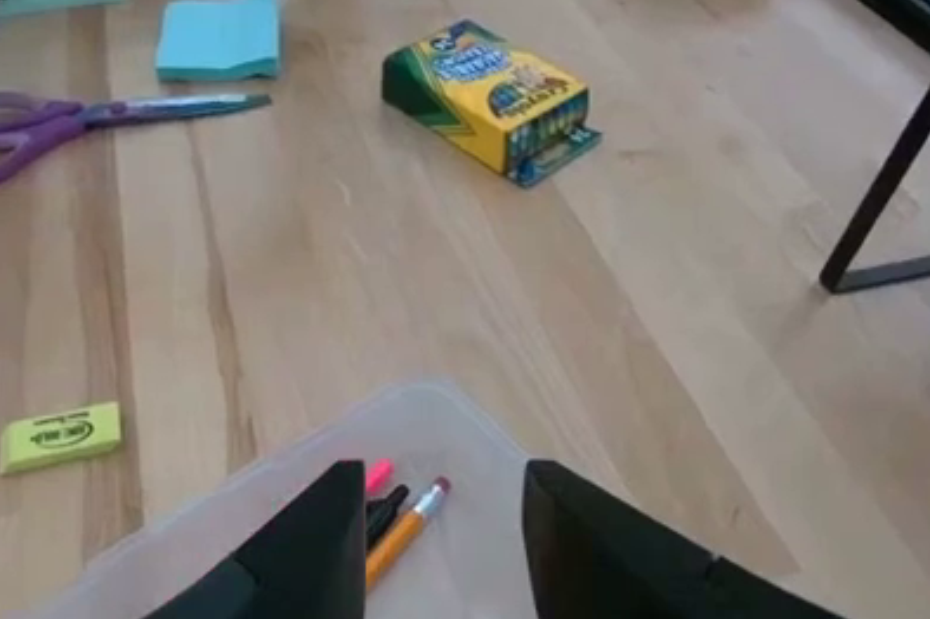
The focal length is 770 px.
the crayon box len	12 cm
measured depth of the purple-handled scissors	43 cm
sensor-to-crayon box distance	42 cm
spatial distance the purple-handled scissors @ (1,128) to the crayon box @ (473,86)	27 cm
